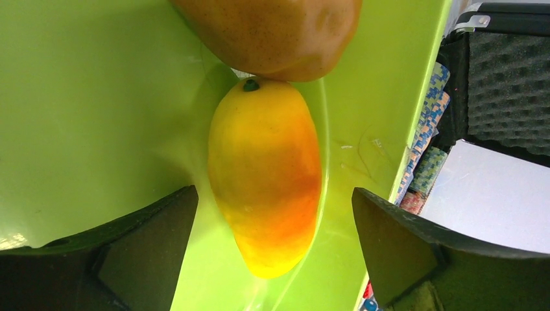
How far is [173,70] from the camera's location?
11.9 centimetres

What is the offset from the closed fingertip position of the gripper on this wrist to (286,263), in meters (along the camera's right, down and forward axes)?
(0.008, 0.041, 0.009)

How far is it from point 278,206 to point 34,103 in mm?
100

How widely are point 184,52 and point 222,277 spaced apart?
15.5 centimetres

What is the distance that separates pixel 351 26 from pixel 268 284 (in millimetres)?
211

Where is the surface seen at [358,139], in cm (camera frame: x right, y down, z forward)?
(4.4, -1.0, 15.0)

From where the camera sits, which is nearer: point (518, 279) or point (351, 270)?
point (518, 279)

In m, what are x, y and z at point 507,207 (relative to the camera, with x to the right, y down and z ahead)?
(0.394, 0.084, 0.470)

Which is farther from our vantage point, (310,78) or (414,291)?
(310,78)

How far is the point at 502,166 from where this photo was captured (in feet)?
1.471

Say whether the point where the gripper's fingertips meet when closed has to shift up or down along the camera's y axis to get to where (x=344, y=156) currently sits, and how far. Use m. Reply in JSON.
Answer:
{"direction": "up", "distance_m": 0.020}

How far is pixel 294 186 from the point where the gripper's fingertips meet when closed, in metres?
0.021

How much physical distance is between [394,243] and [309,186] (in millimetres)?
52

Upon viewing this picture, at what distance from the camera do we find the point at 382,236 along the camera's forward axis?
0.347 feet

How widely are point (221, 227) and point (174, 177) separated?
0.181 feet

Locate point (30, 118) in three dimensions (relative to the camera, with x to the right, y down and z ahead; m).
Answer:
(-0.081, -0.013, 0.091)

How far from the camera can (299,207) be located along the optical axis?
0.140 m

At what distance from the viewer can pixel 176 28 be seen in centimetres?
11.2

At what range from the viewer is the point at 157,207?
0.109 meters

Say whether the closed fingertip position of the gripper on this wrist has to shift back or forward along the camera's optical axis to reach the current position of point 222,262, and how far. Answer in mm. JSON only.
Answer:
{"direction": "forward", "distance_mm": 45}

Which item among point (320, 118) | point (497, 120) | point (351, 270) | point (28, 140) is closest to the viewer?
point (28, 140)

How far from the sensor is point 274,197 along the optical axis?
5.08 inches

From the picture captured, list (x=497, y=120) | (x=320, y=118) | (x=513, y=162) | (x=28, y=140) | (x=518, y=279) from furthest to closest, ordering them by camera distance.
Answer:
1. (x=513, y=162)
2. (x=497, y=120)
3. (x=320, y=118)
4. (x=28, y=140)
5. (x=518, y=279)

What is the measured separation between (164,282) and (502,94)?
15.14 inches

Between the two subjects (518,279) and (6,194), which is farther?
(6,194)

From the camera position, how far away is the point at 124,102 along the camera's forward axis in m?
0.110

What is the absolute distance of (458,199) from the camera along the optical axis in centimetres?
52.7
